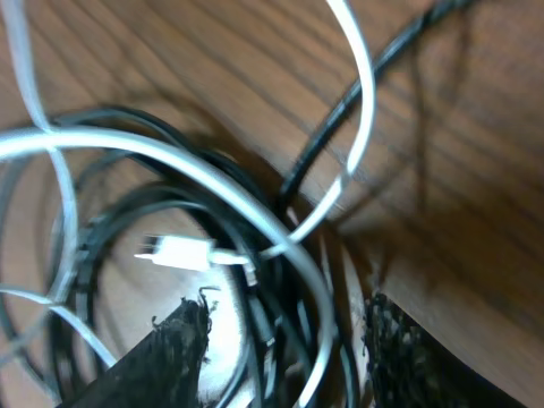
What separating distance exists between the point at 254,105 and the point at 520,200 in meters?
0.091

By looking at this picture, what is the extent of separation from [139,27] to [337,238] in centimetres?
12.2

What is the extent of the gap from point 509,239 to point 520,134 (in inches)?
1.18

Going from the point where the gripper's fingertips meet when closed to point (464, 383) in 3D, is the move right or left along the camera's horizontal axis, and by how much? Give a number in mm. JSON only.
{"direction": "right", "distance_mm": 29}

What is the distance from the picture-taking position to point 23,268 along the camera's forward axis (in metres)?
0.205

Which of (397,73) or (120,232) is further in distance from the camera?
(120,232)

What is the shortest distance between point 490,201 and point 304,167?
5.9cm

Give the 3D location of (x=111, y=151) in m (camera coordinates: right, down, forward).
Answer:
(-0.073, -0.024, 0.168)

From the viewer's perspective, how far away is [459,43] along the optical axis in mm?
107

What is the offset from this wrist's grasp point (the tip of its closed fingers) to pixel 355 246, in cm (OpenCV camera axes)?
(2.7, -2.0, 2.9)

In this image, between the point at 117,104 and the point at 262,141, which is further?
the point at 117,104

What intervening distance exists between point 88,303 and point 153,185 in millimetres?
75

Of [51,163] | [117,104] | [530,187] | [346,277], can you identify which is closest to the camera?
[530,187]

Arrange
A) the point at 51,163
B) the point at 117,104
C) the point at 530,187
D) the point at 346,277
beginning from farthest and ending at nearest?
the point at 51,163
the point at 117,104
the point at 346,277
the point at 530,187

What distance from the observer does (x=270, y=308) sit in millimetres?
128

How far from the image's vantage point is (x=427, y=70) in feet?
0.363

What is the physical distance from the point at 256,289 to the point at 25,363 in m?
0.170

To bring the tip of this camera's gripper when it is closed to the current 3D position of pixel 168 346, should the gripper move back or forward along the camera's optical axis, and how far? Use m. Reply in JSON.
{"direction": "back", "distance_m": 0.023}

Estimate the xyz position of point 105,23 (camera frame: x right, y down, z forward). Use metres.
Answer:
(-0.075, -0.082, 0.166)

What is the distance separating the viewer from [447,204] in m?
0.111

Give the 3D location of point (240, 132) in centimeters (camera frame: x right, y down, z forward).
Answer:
(-1.2, -2.7, 14.0)

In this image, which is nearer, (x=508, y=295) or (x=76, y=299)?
(x=508, y=295)

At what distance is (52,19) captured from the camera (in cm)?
18.1

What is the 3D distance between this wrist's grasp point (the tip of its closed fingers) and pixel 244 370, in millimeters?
55

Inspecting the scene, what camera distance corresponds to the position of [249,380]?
0.435ft

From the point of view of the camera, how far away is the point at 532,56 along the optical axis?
0.099 m

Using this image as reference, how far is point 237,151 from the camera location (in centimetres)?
14.1
